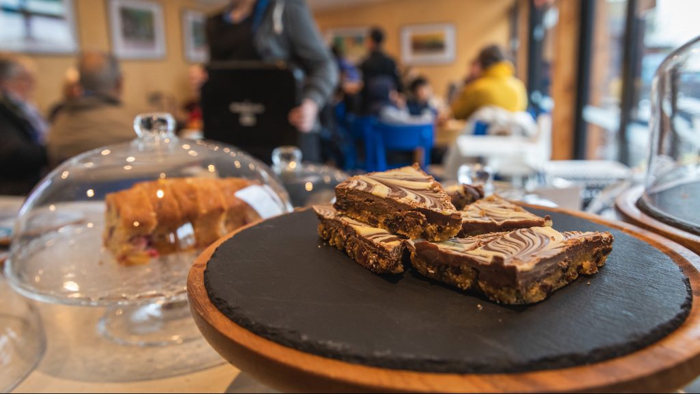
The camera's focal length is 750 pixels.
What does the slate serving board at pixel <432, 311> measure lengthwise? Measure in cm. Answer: 27.5 centimeters
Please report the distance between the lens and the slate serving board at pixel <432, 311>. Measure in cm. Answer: 43.2 centimeters
